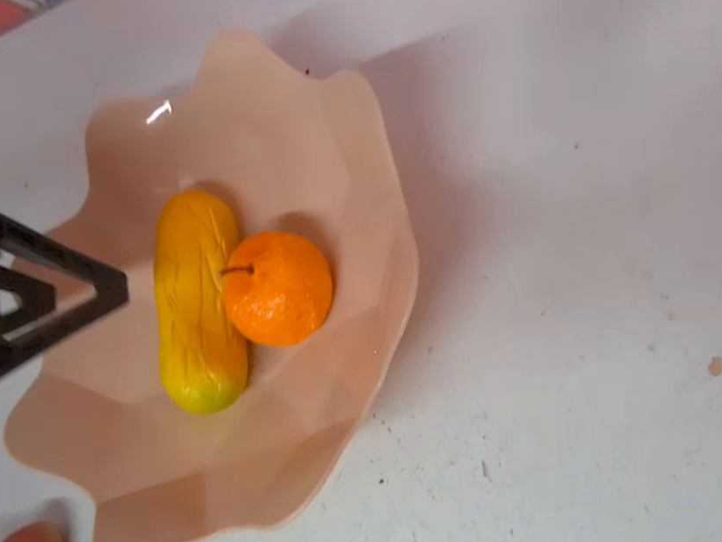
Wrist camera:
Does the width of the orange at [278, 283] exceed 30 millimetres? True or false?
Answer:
true
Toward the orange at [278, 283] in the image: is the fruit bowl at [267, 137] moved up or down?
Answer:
down
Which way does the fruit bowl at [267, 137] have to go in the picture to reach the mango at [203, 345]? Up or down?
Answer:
down
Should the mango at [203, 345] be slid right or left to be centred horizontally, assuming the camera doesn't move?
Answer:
right
